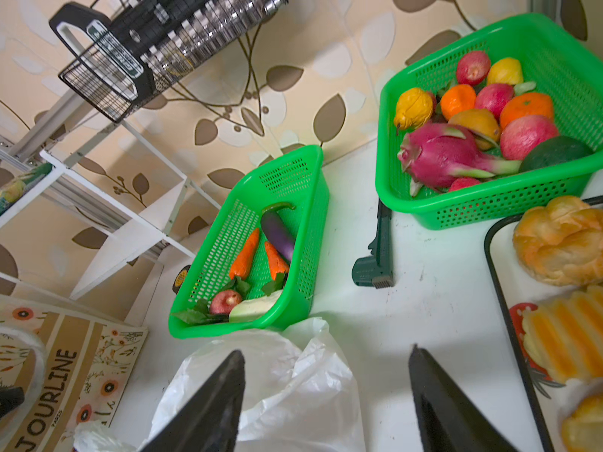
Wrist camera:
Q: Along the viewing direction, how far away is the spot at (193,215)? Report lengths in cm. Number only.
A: 86.1
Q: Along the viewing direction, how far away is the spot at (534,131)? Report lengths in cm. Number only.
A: 27.7
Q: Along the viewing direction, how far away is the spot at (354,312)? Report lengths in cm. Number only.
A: 36.1
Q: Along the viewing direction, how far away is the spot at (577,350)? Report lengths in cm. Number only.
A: 18.1
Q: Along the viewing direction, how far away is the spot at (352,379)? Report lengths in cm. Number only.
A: 25.1
